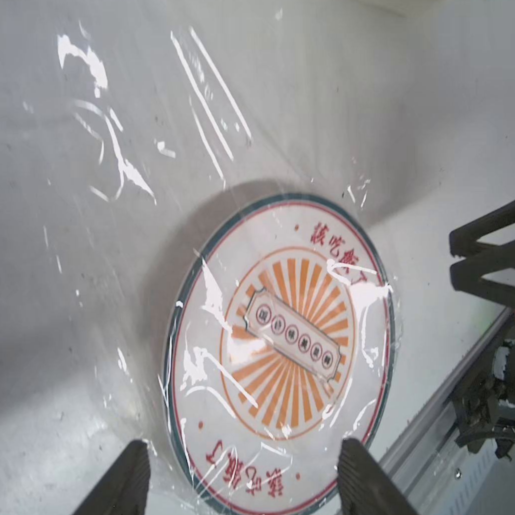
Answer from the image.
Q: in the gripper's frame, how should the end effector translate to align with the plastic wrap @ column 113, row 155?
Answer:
Move the gripper 1.9 in to the left and 2.0 in up.
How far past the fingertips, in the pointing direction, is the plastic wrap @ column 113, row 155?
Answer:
About 4.1 in, forward only.
